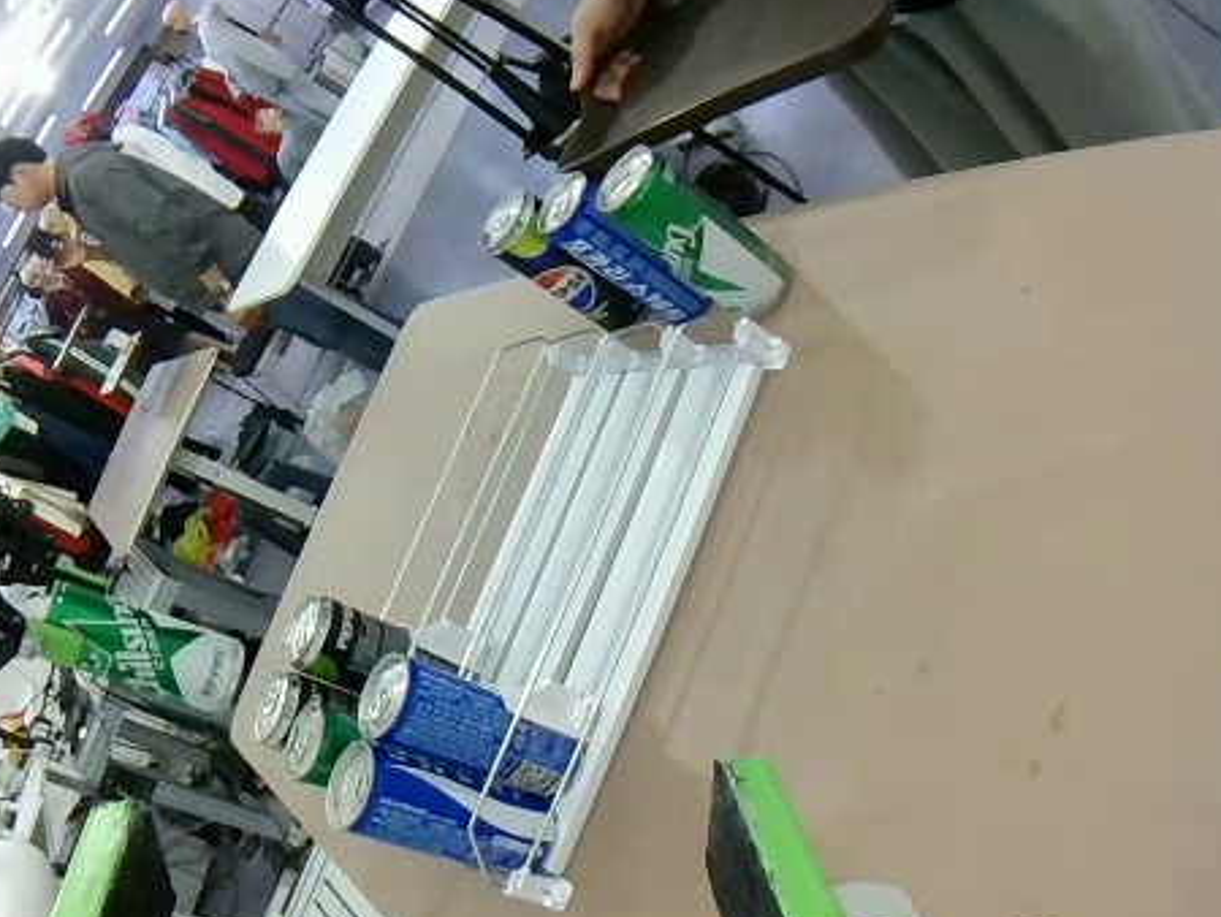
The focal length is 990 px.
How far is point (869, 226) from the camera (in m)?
0.573
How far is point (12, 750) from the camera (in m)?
2.741
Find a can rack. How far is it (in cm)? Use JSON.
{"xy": [590, 514], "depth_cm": 70.0}
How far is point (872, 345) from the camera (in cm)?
53.4
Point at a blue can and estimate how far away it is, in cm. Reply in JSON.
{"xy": [571, 221], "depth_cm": 63.8}
